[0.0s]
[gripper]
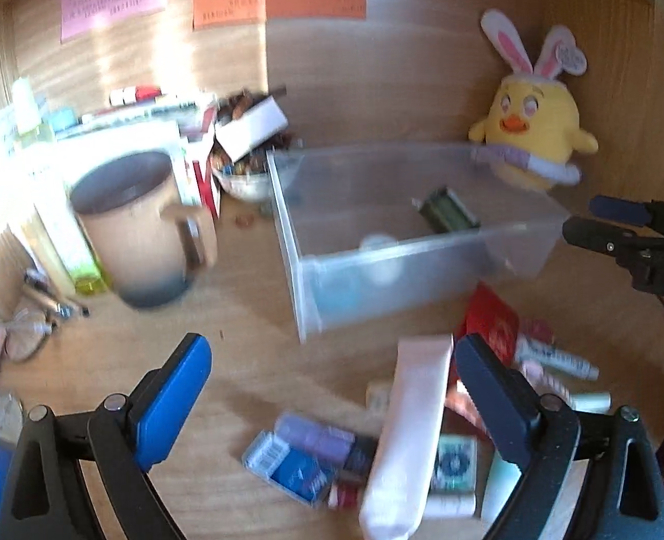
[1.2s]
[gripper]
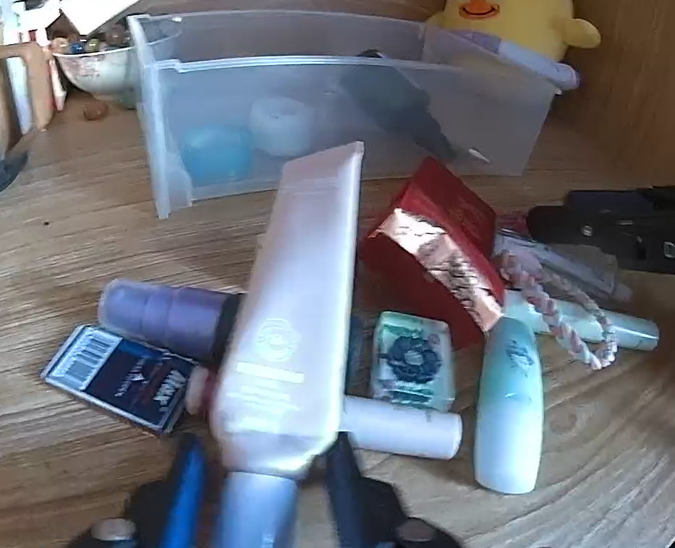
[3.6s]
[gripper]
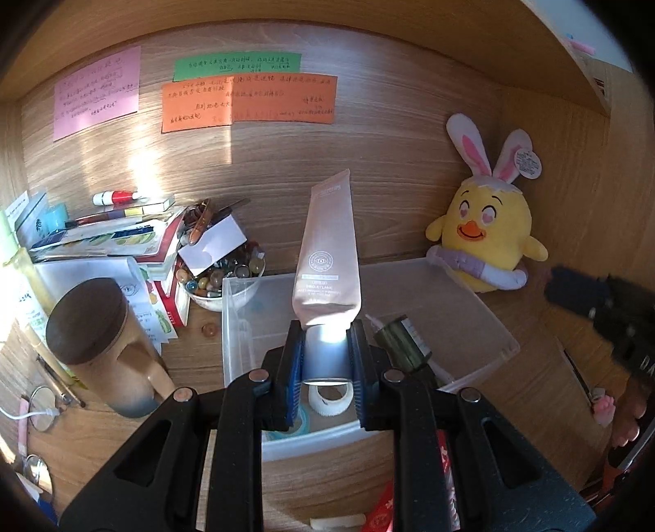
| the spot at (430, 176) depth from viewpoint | 36.6cm |
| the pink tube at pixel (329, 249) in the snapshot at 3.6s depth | 13.6cm |
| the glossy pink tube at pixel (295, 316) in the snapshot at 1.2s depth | 12.4cm |
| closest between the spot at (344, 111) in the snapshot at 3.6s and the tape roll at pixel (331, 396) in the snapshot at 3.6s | the tape roll at pixel (331, 396) in the snapshot at 3.6s |
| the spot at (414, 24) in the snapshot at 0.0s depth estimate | 31.1cm |
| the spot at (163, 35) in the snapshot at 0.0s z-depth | 24.9cm |
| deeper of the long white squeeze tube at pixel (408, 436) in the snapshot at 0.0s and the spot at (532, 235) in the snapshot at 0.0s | the spot at (532, 235) in the snapshot at 0.0s |
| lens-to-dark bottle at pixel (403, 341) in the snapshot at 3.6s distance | 22.4cm |
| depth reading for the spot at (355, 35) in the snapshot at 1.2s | 34.0cm |
